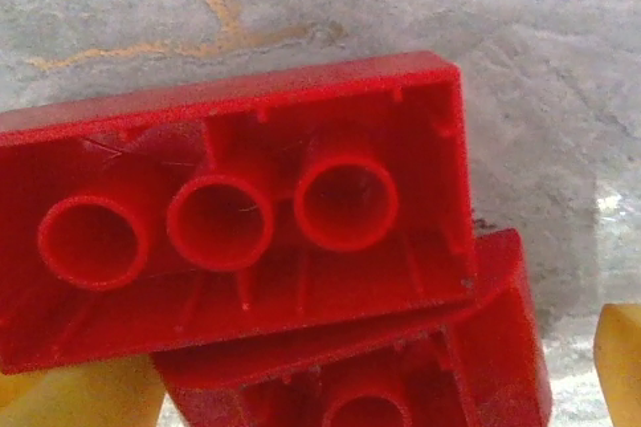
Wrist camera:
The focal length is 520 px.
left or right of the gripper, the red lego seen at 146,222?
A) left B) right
A
